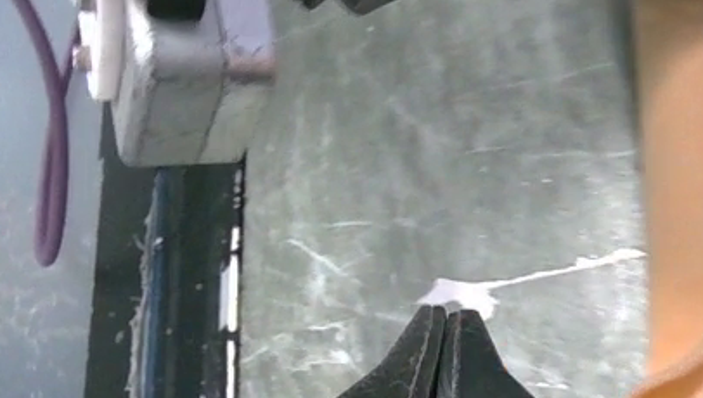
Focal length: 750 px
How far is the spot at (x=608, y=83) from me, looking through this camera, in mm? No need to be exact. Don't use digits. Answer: Two hundred forty-one millimetres.
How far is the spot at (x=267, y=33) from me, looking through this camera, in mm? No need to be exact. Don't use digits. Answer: One hundred thirty-one millimetres.
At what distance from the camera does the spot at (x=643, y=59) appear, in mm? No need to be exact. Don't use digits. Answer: Two hundred twenty-two millimetres.
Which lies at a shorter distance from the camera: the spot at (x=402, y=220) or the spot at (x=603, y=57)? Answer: The spot at (x=603, y=57).
